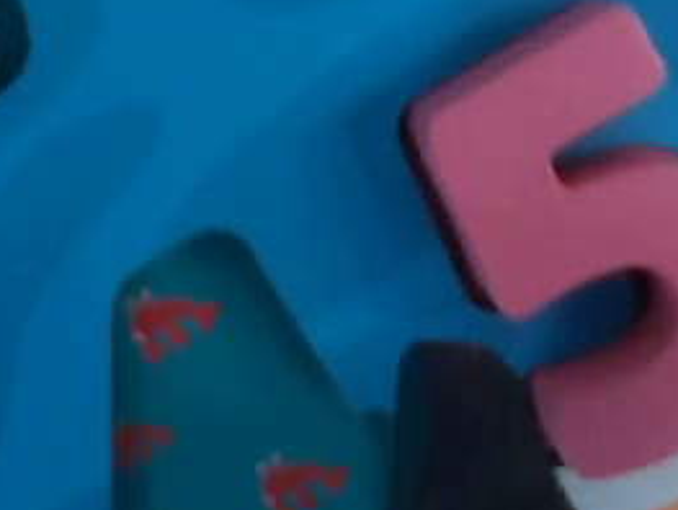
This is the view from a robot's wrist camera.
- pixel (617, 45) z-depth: 138 millimeters
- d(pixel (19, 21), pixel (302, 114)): 27 millimeters
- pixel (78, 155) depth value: 141 millimeters
